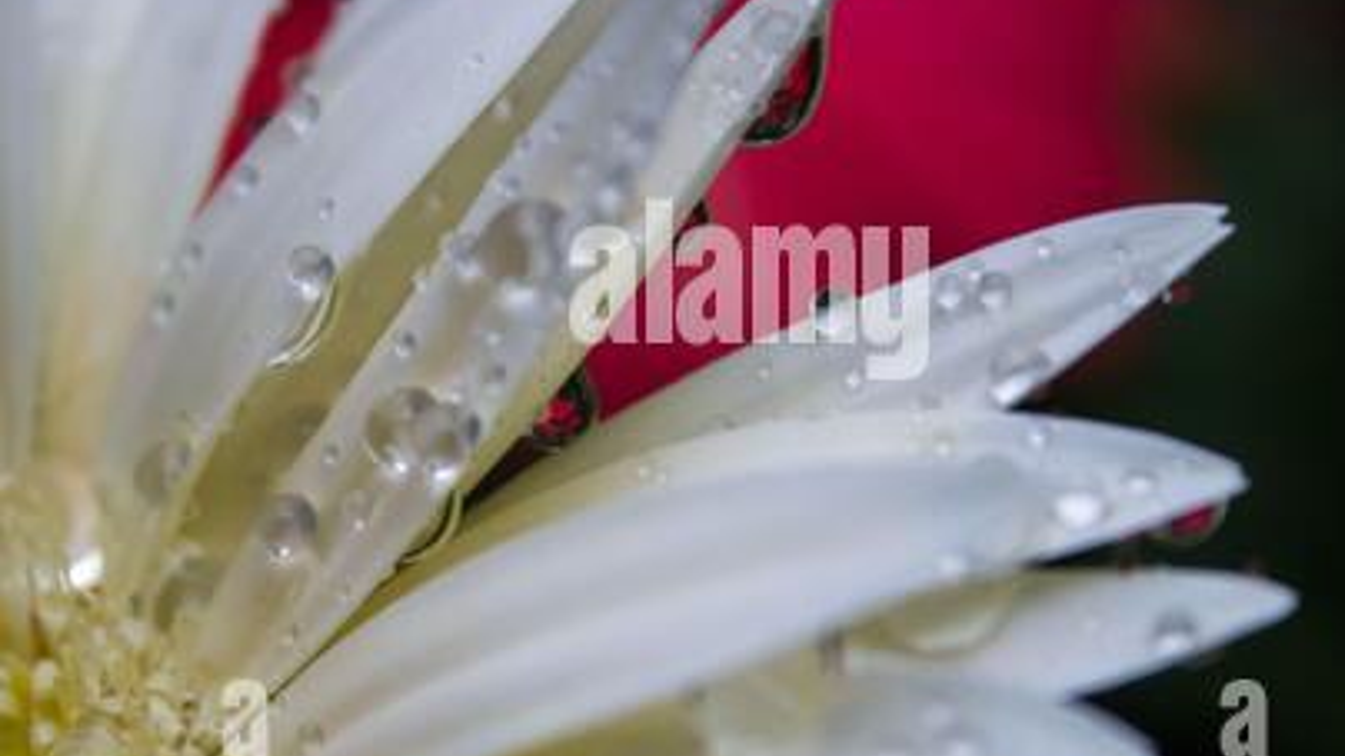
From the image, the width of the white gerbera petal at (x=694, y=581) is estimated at 0.7 cm.
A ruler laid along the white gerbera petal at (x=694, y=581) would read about 2.9 cm.
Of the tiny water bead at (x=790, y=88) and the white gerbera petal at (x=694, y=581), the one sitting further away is the tiny water bead.
